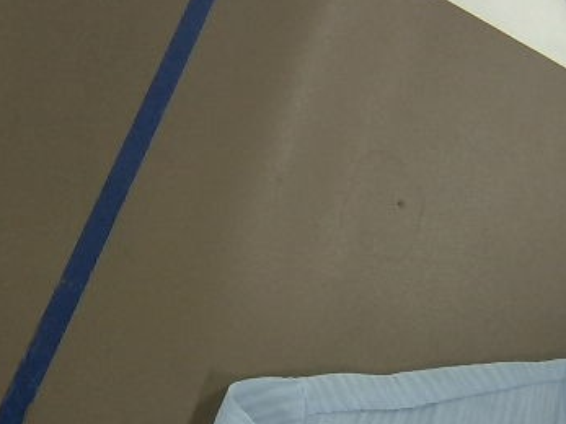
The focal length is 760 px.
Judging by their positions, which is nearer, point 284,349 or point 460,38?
point 284,349

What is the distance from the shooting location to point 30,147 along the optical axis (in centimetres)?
29.9

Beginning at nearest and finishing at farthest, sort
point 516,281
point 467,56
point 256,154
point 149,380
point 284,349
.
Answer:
point 149,380, point 284,349, point 256,154, point 516,281, point 467,56

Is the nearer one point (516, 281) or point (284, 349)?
point (284, 349)

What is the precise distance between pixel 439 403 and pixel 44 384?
0.549 ft

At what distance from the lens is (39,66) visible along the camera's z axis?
31.0 centimetres

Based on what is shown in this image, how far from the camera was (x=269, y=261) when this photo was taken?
12.66 inches

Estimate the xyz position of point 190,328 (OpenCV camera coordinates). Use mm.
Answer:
(-37, 47, 301)

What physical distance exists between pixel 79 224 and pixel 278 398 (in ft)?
0.347

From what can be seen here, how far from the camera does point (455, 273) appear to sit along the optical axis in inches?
13.89

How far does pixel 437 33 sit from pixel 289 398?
19.9cm

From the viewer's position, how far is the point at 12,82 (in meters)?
0.304

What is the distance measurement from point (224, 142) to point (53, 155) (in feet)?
0.237

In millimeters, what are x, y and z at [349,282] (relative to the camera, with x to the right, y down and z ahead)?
(29, 31, 332)

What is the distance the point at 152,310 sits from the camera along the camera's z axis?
0.298 m

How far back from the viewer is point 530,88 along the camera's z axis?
1.312 feet

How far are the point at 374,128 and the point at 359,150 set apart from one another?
0.015 metres

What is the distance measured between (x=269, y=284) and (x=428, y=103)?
0.125 metres

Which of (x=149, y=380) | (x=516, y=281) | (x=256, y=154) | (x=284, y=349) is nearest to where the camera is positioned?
(x=149, y=380)

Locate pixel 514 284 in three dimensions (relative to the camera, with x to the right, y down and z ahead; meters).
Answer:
(0.110, 0.035, 0.362)

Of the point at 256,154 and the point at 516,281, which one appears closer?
the point at 256,154

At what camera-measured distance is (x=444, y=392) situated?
1.091ft

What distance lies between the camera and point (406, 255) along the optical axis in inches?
13.63
